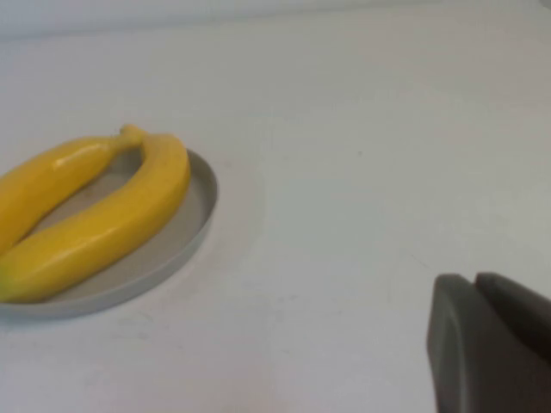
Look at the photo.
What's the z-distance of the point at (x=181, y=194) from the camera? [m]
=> 0.370 meters.
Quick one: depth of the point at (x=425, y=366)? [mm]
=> 271 millimeters.
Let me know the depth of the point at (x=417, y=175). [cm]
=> 40.5 centimeters.
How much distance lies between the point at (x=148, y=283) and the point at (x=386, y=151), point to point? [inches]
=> 8.9 inches.
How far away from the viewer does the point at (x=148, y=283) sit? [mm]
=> 326 millimeters.
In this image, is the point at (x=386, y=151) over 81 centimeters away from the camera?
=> No.
